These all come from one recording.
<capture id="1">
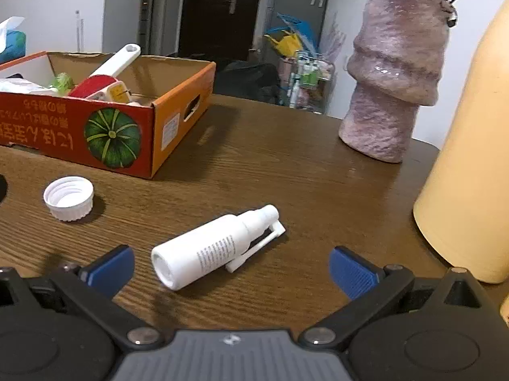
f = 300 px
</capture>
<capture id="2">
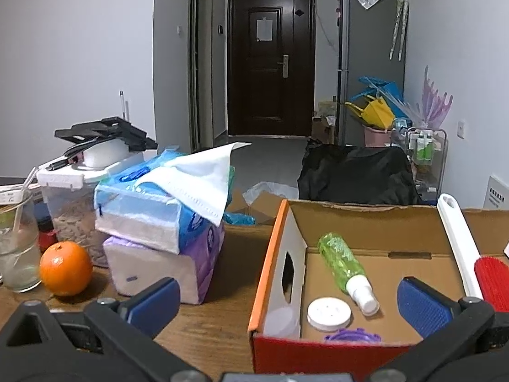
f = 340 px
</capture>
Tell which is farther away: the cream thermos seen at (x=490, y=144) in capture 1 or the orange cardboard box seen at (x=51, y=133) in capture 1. The orange cardboard box is further away.
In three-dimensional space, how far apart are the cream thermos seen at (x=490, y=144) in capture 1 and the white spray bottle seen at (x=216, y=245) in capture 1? It's about 22 centimetres.
